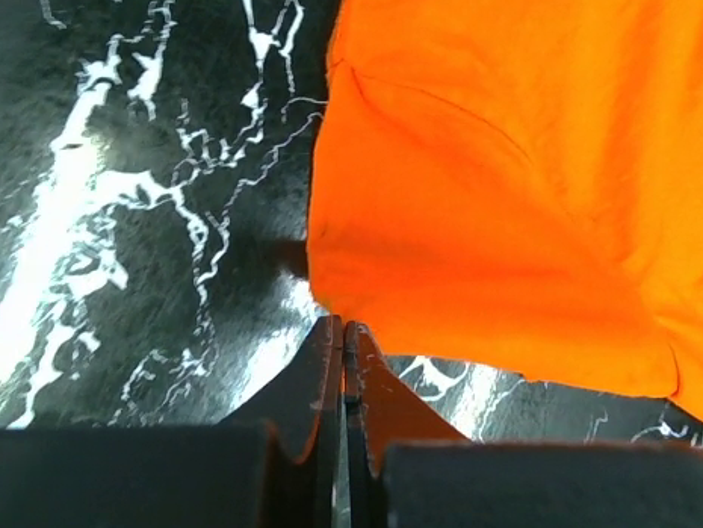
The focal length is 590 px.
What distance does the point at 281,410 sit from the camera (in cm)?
8.9

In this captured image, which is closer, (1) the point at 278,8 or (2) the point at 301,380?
(2) the point at 301,380

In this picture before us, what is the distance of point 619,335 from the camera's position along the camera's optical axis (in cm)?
24.7

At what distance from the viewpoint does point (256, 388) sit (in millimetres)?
231

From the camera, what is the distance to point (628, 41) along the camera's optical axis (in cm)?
24.8

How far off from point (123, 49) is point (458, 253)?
143 mm

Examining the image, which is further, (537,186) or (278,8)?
(537,186)

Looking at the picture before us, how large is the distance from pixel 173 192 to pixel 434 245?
100 millimetres

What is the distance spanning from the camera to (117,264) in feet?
0.698

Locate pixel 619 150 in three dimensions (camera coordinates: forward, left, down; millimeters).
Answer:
(254, -116, -49)

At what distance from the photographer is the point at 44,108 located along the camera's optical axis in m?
0.200

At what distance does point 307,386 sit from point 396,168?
0.142 m

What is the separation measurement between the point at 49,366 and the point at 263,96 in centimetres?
12.5

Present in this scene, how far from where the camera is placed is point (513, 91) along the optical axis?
23.9cm

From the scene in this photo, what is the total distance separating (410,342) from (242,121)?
0.103 meters

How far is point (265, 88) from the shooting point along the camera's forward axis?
0.216 meters

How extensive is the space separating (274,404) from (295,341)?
141 mm

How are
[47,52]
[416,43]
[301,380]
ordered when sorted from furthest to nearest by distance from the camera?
[416,43] > [47,52] > [301,380]

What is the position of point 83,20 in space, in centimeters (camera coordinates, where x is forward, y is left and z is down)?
(19.9, 9.1, -8.3)

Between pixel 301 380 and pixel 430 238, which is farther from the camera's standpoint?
pixel 430 238

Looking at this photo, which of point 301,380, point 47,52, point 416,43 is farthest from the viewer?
point 416,43

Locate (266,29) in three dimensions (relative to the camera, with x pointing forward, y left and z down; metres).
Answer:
(0.213, 0.031, -0.085)

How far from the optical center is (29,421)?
21.3 cm
